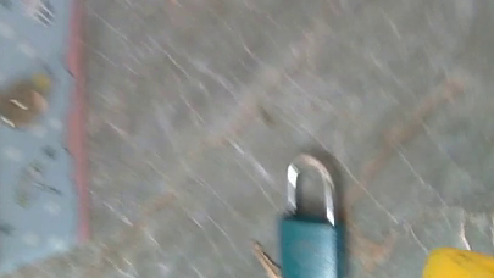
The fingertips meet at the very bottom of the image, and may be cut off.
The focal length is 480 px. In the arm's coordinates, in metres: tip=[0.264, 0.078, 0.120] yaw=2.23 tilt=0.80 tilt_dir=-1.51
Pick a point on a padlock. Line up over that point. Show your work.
Padlock: pixel (311, 237)
Spot straight below the gripper: (373, 180)
Offset right in the image ≈ -0.021 m
Offset up in the image ≈ -0.023 m
Image right, in the arm's axes = (cos(yaw), sin(yaw)) = (cos(2.23), sin(2.23)) = (-0.612, 0.790)
Image up, in the arm's axes = (-sin(yaw), cos(yaw)) = (-0.790, -0.612)
Move = offset right * image right + offset up * image up = -0.021 * (-0.612, 0.790) + (-0.023) * (-0.790, -0.612) = (0.031, -0.003) m
Goal = tip + move = (0.264, 0.078) + (0.031, -0.003) = (0.295, 0.075) m
Length of the move = sqrt(0.031^2 + (-0.003)^2) = 0.031 m
Lined up already (within 0.02 m)? 0.031 >= 0.02, so no
